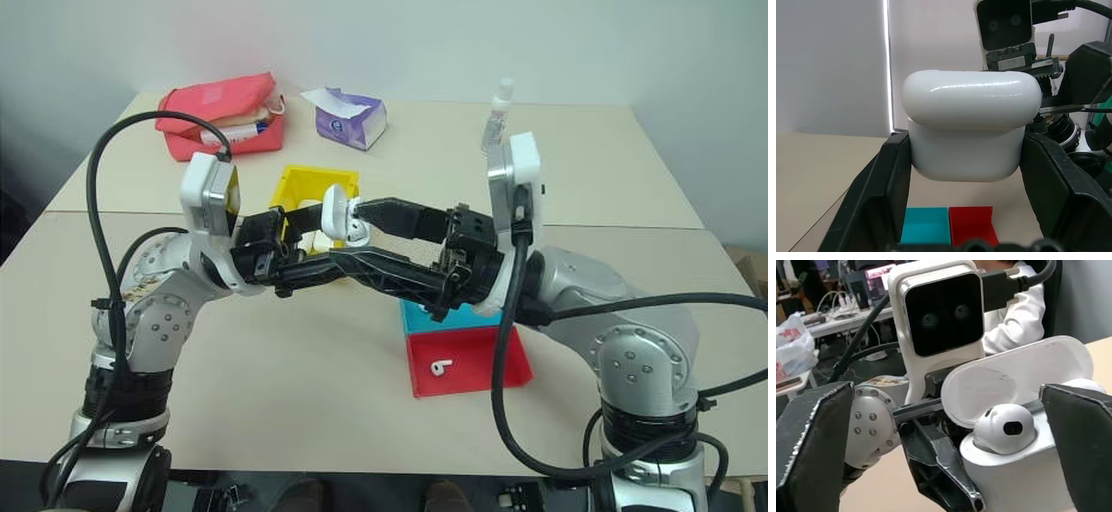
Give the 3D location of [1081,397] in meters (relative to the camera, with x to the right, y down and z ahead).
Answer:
(0.031, 0.002, 0.084)

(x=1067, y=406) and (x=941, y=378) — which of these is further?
(x=941, y=378)

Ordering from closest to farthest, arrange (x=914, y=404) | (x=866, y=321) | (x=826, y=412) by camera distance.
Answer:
(x=826, y=412), (x=914, y=404), (x=866, y=321)

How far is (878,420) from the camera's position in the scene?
25.5 cm

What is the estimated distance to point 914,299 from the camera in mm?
175

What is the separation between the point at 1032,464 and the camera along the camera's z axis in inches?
4.67

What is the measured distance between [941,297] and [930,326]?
16mm

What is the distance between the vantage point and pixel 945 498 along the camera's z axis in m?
0.127

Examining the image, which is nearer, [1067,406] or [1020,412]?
[1067,406]

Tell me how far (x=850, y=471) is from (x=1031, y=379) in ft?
0.610

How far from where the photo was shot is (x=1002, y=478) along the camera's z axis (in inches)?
4.73

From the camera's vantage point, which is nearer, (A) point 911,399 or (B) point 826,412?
(B) point 826,412

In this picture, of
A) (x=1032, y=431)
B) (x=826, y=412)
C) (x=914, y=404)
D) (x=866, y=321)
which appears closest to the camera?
(x=826, y=412)

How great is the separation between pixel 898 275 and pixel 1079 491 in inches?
5.37

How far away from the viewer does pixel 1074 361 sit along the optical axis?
15.3 centimetres

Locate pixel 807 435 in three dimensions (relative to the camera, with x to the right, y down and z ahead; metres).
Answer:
(-0.025, 0.009, 0.064)

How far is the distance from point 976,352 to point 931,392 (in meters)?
0.036

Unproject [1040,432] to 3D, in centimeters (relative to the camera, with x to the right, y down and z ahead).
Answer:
(3.3, 1.6, 12.6)

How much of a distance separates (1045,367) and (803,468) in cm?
11.5

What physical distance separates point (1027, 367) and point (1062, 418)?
0.062m

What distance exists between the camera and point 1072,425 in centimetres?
8.8

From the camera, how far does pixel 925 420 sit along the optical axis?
6.46 inches

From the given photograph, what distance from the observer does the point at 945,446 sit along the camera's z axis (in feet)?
0.463
